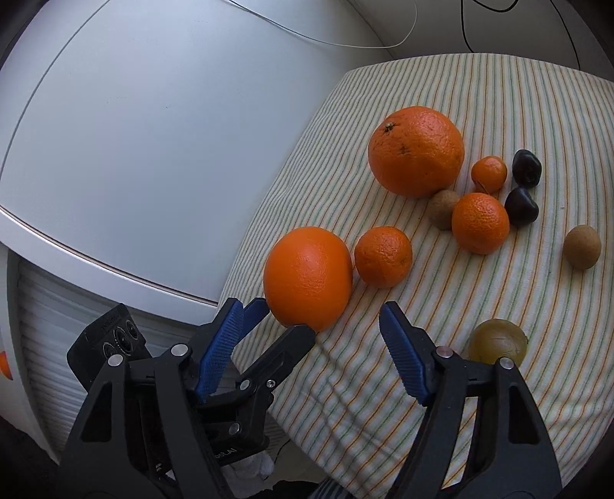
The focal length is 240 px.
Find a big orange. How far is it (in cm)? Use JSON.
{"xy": [307, 267], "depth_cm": 14.6}
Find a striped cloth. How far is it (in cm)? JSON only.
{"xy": [344, 408], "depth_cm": 13.6}
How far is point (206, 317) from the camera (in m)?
0.32
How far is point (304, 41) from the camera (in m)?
0.28
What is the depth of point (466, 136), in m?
0.15
